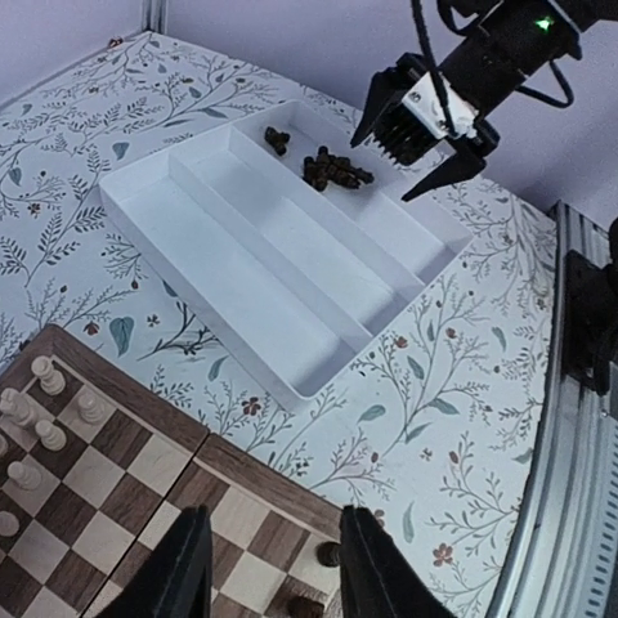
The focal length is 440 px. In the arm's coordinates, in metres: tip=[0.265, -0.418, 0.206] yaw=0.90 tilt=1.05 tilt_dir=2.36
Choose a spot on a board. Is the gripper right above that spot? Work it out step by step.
Board: pixel (125, 475)
Spot straight below the gripper: (221, 549)
Offset right in the picture ≈ -0.062 m
Offset up in the picture ≈ 0.041 m
Picture right, in the arm's axes = (cos(yaw), sin(yaw)) = (cos(0.90), sin(0.90)) = (0.622, 0.783)
Picture up, in the arm's axes = (-sin(yaw), cos(yaw)) = (-0.783, 0.622)
Move = offset right × picture right + offset up × picture up = -0.062 × (0.622, 0.783) + 0.041 × (-0.783, 0.622) = (-0.071, -0.023) m
Target = tip + move = (0.265, -0.418) + (-0.071, -0.023) = (0.194, -0.441) m
Length of the move = √((-0.071)² + (-0.023)²) = 0.075 m
Lined up (within 0.02 m)? 0.075 ≥ 0.02, so no
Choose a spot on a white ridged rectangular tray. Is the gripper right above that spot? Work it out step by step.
White ridged rectangular tray: pixel (296, 273)
Spot straight below the gripper: (221, 549)
Offset right in the picture ≈ 0.049 m
Offset up in the picture ≈ 0.210 m
Picture right, in the arm's axes = (cos(yaw), sin(yaw)) = (cos(0.90), sin(0.90)) = (0.622, 0.783)
Picture up, in the arm's axes = (-sin(yaw), cos(yaw)) = (-0.783, 0.622)
Move = offset right × picture right + offset up × picture up = 0.049 × (0.622, 0.783) + 0.210 × (-0.783, 0.622) = (-0.134, 0.169) m
Target = tip + move = (0.265, -0.418) + (-0.134, 0.169) = (0.131, -0.249) m
Length of the move = √((-0.134)² + 0.169²) = 0.216 m
Lined up (within 0.02 m)? 0.216 ≥ 0.02, so no
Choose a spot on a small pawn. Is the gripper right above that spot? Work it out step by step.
Small pawn: pixel (53, 383)
Spot straight below the gripper: (221, 549)
Offset right in the picture ≈ -0.117 m
Offset up in the picture ≈ 0.092 m
Picture right, in the arm's axes = (cos(yaw), sin(yaw)) = (cos(0.90), sin(0.90)) = (0.622, 0.783)
Picture up, in the arm's axes = (-sin(yaw), cos(yaw)) = (-0.783, 0.622)
Move = offset right × picture right + offset up × picture up = -0.117 × (0.622, 0.783) + 0.092 × (-0.783, 0.622) = (-0.145, -0.034) m
Target = tip + move = (0.265, -0.418) + (-0.145, -0.034) = (0.120, -0.452) m
Length of the move = √((-0.145)² + (-0.034)²) = 0.149 m
Lined up (within 0.02 m)? 0.149 ≥ 0.02, so no
